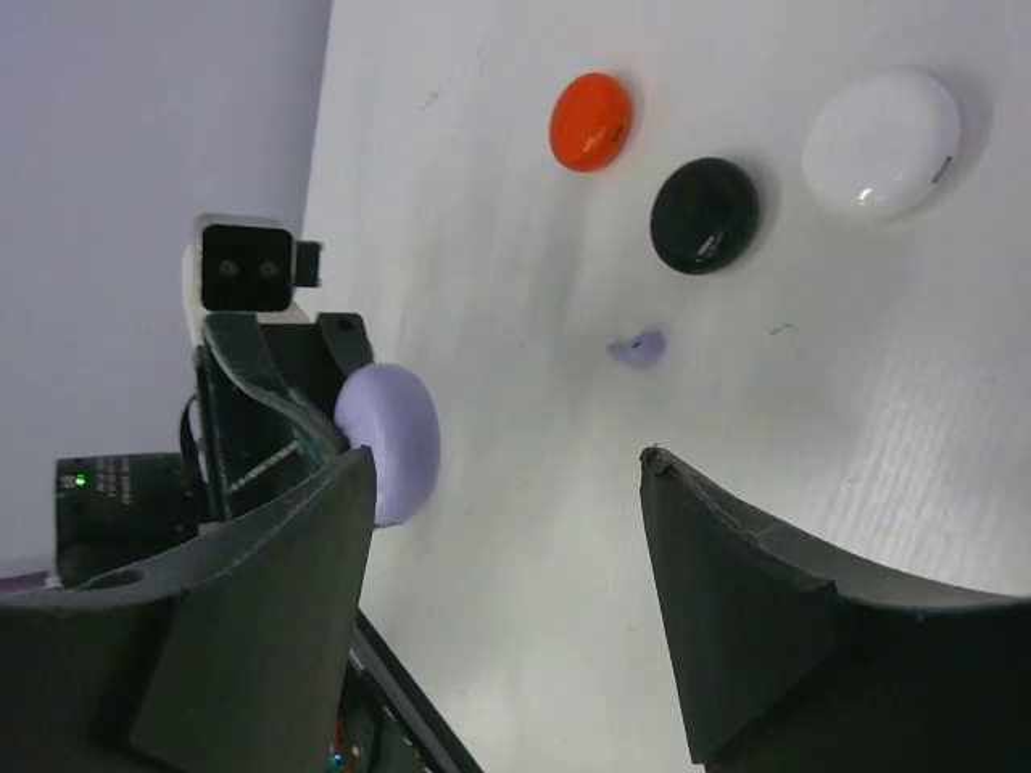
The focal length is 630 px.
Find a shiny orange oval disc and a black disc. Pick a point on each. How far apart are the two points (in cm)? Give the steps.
Shiny orange oval disc: pixel (592, 113), depth ≈ 31.3 cm
Black disc: pixel (706, 205), depth ≈ 25.6 cm
Difference across the image ≈ 7.4 cm
Depth difference = 31.3 − 25.6 = 5.7 cm
Total distance = √(difference across the image² + depth difference²) = √(7.4² + 5.7²) = 9.3 cm
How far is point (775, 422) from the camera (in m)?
0.25
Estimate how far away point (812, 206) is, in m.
0.24
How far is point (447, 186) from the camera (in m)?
0.46
